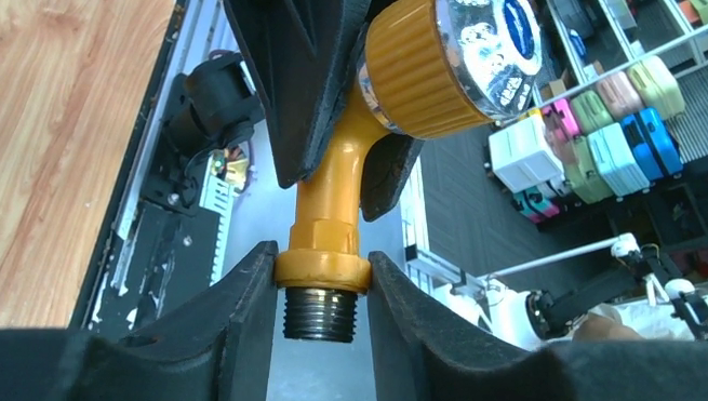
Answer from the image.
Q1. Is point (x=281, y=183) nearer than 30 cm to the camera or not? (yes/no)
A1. yes

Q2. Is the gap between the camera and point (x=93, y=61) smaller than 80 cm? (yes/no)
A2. yes

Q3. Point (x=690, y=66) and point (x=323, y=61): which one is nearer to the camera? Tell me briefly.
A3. Point (x=323, y=61) is closest.

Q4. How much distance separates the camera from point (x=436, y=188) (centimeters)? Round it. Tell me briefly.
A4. About 311 cm.

